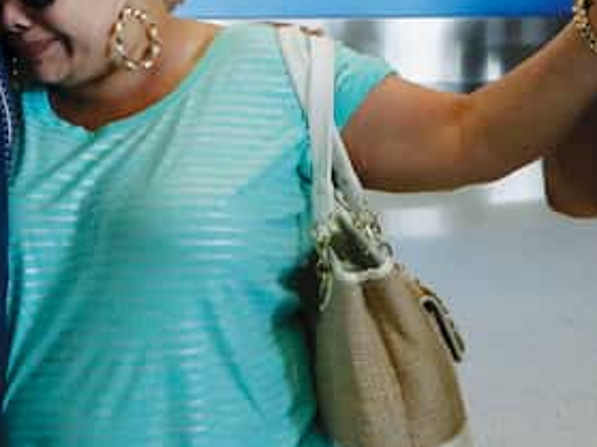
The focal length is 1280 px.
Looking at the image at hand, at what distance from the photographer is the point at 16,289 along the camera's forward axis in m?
1.45

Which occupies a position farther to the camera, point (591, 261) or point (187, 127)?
point (591, 261)

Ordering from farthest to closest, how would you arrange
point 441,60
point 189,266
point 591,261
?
point 441,60 > point 591,261 > point 189,266

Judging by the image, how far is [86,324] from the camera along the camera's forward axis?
1418 millimetres

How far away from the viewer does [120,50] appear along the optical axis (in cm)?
149

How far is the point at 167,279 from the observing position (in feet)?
4.62

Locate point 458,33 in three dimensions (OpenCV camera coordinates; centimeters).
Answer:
(128, -151, 1007)

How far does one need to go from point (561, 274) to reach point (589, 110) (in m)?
4.26

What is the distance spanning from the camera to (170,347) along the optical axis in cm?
141

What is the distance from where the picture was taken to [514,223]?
22.0 feet

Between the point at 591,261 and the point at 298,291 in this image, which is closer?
the point at 298,291

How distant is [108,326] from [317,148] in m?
0.31

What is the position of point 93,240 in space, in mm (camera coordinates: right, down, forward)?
(-224, 18, 1419)

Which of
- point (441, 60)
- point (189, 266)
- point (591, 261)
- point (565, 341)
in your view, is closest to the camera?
point (189, 266)

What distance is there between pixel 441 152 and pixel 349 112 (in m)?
0.12

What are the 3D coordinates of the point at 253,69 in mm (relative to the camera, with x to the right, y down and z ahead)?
(-52, -179, 1487)

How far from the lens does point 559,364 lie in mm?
4425

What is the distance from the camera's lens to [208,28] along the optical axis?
1587 millimetres

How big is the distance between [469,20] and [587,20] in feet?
29.0

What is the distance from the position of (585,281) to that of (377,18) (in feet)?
15.5

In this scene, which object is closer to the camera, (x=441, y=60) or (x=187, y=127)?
(x=187, y=127)

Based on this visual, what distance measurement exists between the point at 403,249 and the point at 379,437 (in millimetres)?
4684

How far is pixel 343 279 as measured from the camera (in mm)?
1431
